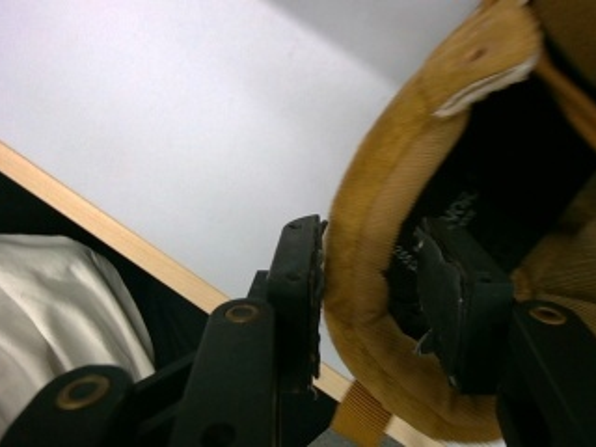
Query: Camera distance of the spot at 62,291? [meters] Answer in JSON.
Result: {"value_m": 0.341}
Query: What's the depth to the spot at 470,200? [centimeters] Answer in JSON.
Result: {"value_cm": 18.6}
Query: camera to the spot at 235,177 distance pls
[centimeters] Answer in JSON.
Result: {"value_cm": 25.1}
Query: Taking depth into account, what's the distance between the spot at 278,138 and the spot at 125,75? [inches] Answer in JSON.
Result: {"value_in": 4.0}
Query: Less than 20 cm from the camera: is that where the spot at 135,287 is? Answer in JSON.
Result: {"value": false}
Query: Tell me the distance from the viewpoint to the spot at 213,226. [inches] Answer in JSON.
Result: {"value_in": 10.1}
